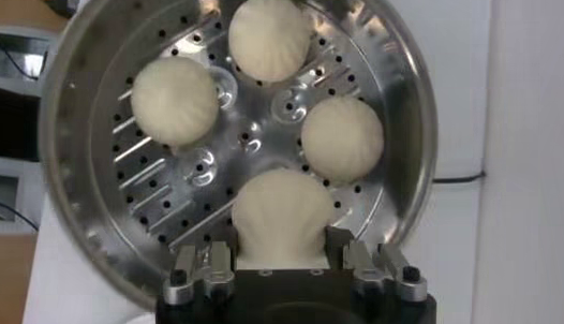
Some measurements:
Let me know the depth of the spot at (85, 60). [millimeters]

279 millimeters from the camera.

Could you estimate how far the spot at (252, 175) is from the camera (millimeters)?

That's 326 millimeters.

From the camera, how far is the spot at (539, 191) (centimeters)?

About 42.0 centimeters from the camera.

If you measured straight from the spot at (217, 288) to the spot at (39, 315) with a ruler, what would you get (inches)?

Looks like 16.8 inches.

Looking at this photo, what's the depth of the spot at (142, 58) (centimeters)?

About 32.4 centimeters from the camera.

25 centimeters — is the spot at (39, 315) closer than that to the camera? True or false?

false

